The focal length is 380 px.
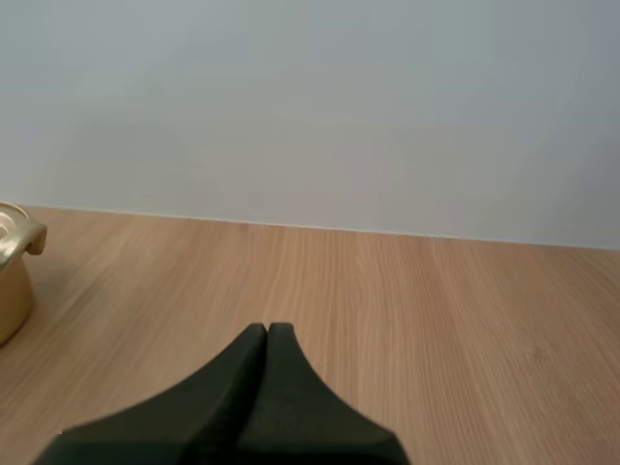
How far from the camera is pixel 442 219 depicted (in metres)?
0.419

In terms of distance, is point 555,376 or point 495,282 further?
point 495,282

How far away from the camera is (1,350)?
0.274 metres

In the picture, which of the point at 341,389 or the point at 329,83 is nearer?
the point at 341,389

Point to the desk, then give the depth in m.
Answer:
[436,321], 0.318 m

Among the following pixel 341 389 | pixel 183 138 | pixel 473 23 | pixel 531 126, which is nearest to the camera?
pixel 341 389

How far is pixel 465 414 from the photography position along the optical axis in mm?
245

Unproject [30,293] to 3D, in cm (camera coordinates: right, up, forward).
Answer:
(-22.9, -4.6, 30.2)

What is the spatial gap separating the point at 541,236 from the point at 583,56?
0.186m

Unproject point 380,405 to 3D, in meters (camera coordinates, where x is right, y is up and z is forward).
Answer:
(0.045, -0.112, 0.248)

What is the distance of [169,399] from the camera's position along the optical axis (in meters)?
0.064

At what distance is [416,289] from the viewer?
353 mm

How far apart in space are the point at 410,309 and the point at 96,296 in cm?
27.5

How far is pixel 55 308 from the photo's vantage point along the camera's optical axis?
31.4 cm

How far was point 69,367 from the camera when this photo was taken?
264mm

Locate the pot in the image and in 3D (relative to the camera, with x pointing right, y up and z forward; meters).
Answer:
(11, 281), at (-0.212, -0.032, 0.262)

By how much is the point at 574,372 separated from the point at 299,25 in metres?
0.356

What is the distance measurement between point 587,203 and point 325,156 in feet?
0.923

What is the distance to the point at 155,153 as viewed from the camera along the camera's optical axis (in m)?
0.407
